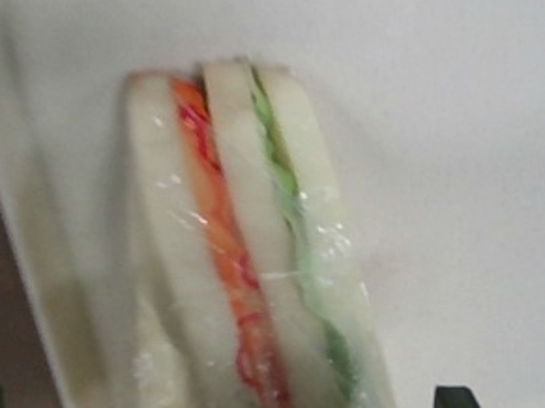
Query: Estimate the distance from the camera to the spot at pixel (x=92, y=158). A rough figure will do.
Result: 200 mm
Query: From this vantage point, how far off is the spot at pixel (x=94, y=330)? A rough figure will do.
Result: 221 mm
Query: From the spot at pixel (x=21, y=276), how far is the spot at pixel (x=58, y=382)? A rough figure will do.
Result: 36 mm
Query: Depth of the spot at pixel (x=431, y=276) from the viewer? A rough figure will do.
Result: 236 mm
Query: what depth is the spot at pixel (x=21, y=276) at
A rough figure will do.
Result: 215 mm
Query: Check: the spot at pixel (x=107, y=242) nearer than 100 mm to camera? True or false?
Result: False
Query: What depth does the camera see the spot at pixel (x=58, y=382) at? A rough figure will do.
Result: 224 mm
